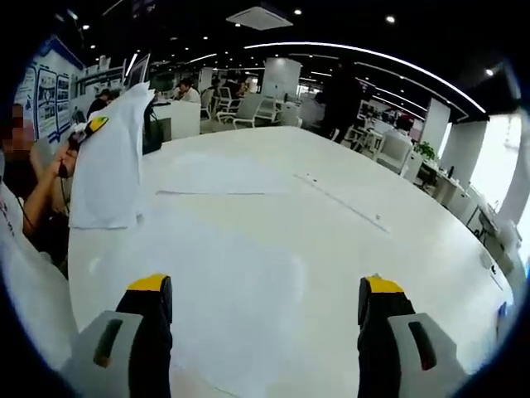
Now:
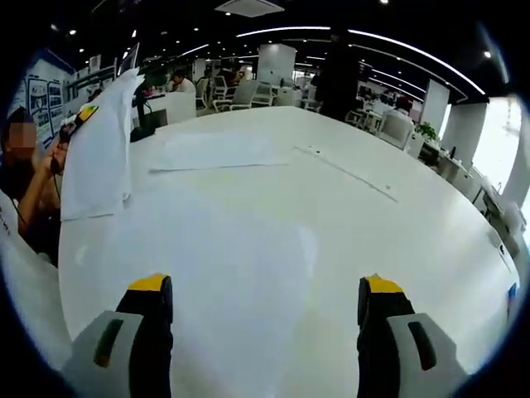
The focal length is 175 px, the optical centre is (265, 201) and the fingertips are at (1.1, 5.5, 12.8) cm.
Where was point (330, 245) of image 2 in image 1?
[320, 273]
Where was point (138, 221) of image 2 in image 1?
[147, 238]
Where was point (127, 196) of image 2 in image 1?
[138, 214]
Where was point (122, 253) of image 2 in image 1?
[135, 267]
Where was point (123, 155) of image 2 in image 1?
[136, 174]
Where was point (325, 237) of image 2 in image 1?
[315, 265]
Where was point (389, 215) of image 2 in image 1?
[377, 246]
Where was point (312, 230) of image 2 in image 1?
[304, 259]
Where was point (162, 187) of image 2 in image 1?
[170, 209]
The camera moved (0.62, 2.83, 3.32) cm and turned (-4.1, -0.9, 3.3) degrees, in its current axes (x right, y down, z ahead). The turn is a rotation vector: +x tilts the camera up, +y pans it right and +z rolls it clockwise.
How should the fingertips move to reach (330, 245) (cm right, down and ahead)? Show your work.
In image 1: (320, 273)
Lens distortion: too large to triangulate
Estimated depth ≈ 20.2 cm
Right of the camera ≈ 8.1 cm
Down from the camera ≈ 5.6 cm
From the fingertips = (right, down, depth) - fingertips = (8.1, 5.6, 20.2) - (1.1, 5.5, 12.8) = (7.0, 0.1, 7.4) cm
Would closing now pinch that exact spot? no
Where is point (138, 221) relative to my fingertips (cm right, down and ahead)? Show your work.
In image 1: (147, 238)
Lens distortion: too large to triangulate
Estimated depth ≈ 19.7 cm
Right of the camera ≈ -17.8 cm
Down from the camera ≈ 2.9 cm
From the fingertips = (right, down, depth) - fingertips = (-17.8, 2.9, 19.7) - (1.1, 5.5, 12.8) = (-18.9, -2.6, 6.9) cm
Would closing now pinch that exact spot? no
